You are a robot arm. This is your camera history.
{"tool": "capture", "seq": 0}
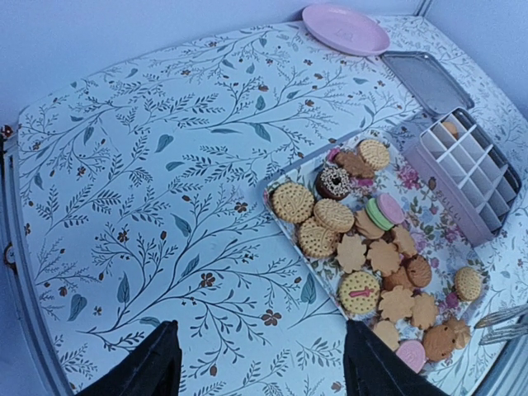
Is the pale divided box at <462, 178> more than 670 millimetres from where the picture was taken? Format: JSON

{"result": false}

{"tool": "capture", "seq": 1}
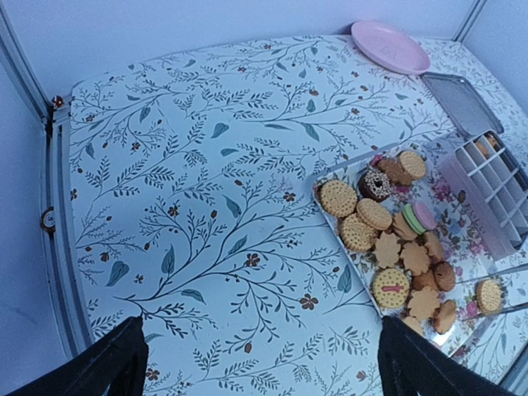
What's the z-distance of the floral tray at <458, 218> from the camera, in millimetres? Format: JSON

{"result_mm": 347}

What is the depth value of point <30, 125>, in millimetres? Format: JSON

{"result_mm": 344}

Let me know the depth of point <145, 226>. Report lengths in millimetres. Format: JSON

{"result_mm": 300}

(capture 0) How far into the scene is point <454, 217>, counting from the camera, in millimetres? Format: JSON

{"result_mm": 324}

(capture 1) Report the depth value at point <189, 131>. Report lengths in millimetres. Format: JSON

{"result_mm": 370}

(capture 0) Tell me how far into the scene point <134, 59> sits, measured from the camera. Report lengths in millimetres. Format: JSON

{"result_mm": 415}

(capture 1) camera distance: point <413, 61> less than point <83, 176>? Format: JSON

{"result": false}

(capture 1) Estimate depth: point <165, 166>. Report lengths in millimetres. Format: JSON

{"result_mm": 339}

